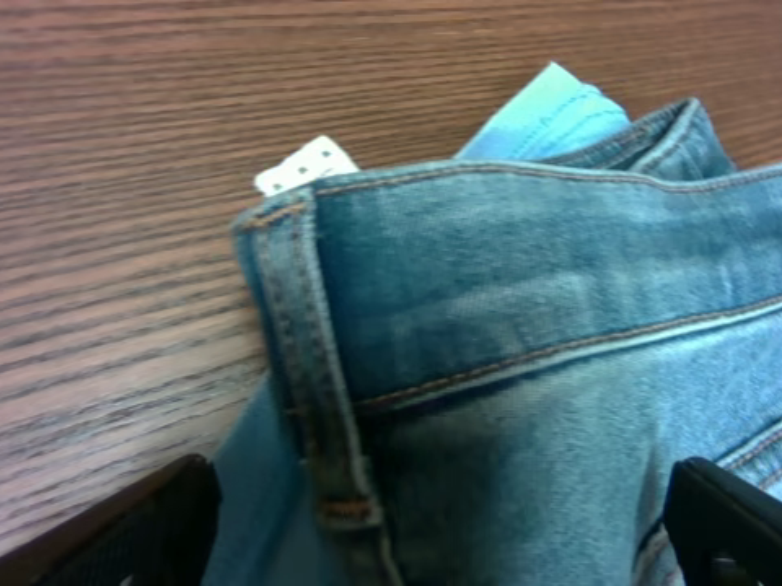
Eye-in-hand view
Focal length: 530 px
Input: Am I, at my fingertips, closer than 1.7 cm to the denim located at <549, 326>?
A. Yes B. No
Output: B
